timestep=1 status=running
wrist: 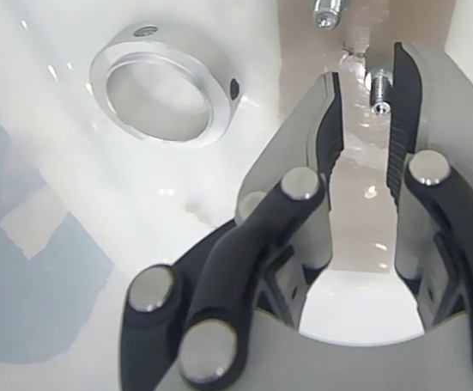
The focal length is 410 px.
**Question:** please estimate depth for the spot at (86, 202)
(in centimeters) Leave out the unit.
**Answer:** 23.9

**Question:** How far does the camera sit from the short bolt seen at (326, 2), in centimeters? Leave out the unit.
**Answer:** 11.8

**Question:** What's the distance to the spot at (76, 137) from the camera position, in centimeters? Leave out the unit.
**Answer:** 20.1

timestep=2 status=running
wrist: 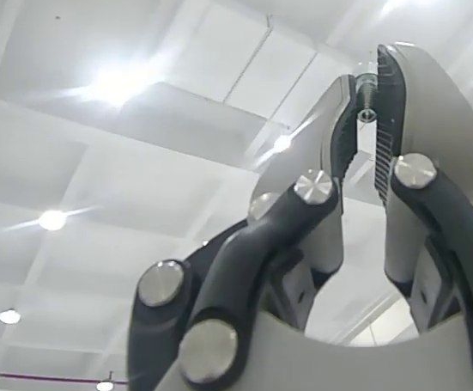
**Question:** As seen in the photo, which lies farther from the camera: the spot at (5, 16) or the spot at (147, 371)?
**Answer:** spot at (5, 16)

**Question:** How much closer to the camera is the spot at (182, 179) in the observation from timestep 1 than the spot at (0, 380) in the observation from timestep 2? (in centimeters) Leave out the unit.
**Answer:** 517.0

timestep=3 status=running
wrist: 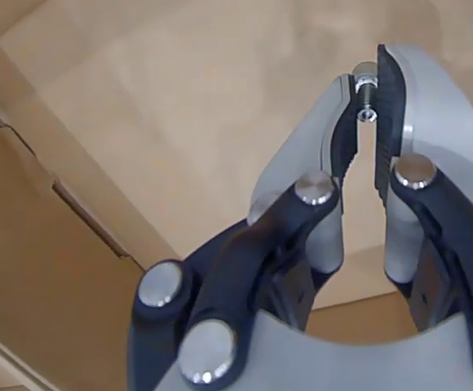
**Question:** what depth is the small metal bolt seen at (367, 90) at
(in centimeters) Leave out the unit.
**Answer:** 11.4

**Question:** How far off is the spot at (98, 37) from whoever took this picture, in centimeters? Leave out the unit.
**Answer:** 17.9

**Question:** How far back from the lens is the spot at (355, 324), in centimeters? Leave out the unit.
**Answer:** 21.5

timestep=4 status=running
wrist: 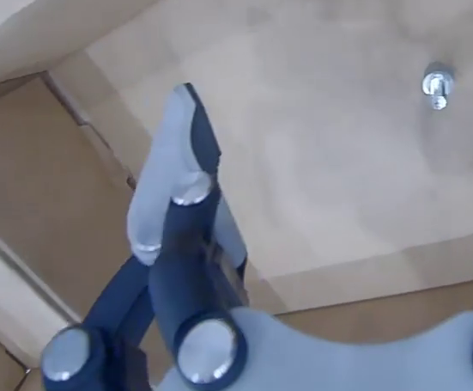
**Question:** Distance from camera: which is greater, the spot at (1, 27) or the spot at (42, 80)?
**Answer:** spot at (42, 80)

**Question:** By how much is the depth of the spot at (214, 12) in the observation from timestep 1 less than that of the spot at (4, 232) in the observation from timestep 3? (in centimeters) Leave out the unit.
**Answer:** 9.1

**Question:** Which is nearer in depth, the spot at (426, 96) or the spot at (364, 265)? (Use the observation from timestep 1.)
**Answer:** spot at (426, 96)

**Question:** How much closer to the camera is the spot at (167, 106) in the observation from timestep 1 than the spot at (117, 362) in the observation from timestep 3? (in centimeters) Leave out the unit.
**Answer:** 8.3

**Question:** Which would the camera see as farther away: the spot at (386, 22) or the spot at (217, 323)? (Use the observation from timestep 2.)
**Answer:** spot at (386, 22)

